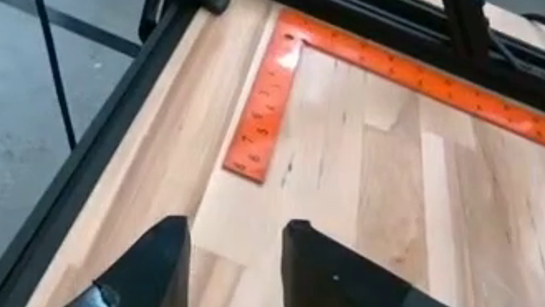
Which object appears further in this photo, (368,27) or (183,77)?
(368,27)

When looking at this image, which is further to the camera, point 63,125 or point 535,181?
point 63,125

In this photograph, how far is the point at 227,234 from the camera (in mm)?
274

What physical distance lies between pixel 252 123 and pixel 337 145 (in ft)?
0.191

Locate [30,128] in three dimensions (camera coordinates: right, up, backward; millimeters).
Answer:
(-564, 58, -1177)

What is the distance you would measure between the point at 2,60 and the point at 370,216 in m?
1.256

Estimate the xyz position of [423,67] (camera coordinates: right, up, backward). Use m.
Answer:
(0.122, 0.072, -0.469)

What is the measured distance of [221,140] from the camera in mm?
320

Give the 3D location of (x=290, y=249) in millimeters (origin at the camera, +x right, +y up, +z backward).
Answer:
(3, -17, -99)

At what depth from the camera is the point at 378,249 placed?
309 millimetres

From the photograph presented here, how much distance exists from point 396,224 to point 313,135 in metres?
0.076

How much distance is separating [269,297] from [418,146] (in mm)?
183

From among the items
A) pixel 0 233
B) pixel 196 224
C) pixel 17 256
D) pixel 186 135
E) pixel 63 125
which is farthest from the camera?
pixel 63 125

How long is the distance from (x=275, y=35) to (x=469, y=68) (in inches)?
6.71

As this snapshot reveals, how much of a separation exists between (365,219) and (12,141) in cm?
103.5

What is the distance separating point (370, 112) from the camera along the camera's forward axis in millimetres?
399

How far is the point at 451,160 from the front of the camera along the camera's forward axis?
15.57 inches

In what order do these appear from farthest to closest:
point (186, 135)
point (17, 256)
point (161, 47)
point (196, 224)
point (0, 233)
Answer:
1. point (0, 233)
2. point (161, 47)
3. point (186, 135)
4. point (196, 224)
5. point (17, 256)

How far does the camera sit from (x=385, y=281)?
81mm

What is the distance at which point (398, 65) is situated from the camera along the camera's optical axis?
0.454 meters

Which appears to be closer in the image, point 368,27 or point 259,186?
point 259,186

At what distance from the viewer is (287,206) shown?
0.998 feet

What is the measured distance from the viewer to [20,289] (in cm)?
21.1
